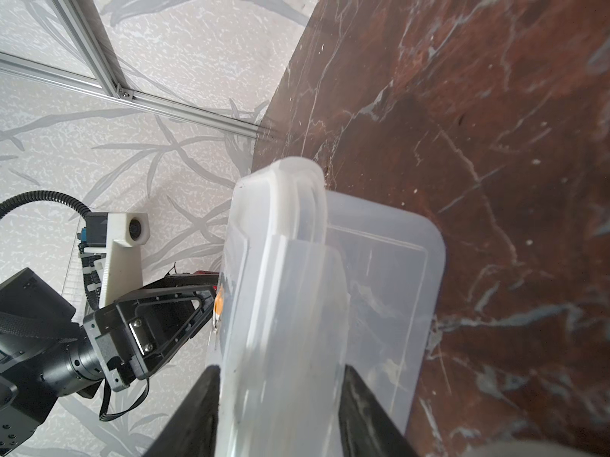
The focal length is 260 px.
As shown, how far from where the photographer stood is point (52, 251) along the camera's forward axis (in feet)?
1.929

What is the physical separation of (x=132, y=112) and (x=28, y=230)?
38.8 cm

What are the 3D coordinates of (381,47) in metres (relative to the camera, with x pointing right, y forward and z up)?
(0.053, 0.192, 0.120)

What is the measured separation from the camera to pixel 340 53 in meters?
0.256

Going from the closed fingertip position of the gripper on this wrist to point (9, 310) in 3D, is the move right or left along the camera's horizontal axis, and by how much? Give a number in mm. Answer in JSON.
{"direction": "left", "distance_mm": 258}

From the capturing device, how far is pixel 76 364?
219 mm

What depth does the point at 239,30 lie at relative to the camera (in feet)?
1.499

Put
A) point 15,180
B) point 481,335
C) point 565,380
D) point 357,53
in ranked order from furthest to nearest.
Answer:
point 15,180
point 357,53
point 481,335
point 565,380

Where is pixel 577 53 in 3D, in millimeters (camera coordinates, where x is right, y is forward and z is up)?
(82, 89, 50)

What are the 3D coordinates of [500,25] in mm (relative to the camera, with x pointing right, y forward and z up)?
(77, 114, 76)

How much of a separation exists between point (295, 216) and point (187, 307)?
20.0 centimetres

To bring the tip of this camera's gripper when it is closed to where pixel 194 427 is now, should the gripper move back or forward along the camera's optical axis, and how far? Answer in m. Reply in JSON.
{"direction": "back", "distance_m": 0.030}

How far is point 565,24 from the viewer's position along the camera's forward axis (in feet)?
0.308

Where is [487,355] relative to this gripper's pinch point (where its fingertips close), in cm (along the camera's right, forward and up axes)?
(7.4, 0.4, 1.0)

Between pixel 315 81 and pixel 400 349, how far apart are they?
11.35 inches

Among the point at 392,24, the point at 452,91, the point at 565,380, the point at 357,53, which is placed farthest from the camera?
the point at 357,53

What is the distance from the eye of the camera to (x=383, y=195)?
0.536 feet

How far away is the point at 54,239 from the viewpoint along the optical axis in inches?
23.27

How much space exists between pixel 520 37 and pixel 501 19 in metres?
0.014

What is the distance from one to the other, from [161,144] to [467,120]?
0.778 meters

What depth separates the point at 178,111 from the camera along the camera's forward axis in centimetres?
70.0

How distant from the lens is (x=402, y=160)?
15.4 centimetres

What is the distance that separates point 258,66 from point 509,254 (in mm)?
579

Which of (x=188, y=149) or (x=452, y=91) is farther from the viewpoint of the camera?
(x=188, y=149)

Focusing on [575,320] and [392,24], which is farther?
[392,24]

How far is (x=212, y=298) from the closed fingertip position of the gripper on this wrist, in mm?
132

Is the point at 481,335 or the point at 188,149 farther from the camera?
the point at 188,149
